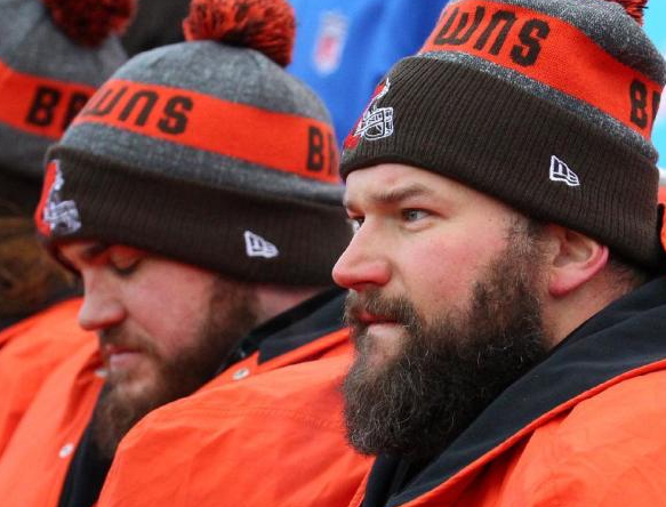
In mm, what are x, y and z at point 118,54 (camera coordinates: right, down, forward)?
(-482, -447, 7926)

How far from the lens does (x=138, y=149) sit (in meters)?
6.24

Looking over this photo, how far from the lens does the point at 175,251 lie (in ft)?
20.5

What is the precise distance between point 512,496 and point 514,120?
0.84 m

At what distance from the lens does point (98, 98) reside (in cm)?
645

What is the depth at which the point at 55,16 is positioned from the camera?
7.71 m

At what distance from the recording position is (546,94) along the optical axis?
4.67 metres

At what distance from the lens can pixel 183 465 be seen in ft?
16.9

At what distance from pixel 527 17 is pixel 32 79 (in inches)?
119

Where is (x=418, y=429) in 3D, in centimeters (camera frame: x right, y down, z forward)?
(11, 23, 457)

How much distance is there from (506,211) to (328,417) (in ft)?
2.20

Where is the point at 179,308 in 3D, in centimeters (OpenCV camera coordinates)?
(-27, 10, 632)

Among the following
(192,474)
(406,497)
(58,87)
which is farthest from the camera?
(58,87)

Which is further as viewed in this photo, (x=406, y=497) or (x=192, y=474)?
(x=192, y=474)

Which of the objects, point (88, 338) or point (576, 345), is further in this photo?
point (88, 338)

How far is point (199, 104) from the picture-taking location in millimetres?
6253

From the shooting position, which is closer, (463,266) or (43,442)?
(463,266)

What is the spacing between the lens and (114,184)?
6237 millimetres

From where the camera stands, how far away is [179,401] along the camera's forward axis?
17.5 feet

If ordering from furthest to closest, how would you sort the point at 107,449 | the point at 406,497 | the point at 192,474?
the point at 107,449 → the point at 192,474 → the point at 406,497

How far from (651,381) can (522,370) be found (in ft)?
1.97

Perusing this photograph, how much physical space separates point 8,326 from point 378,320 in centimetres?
294

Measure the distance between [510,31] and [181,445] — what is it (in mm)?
862
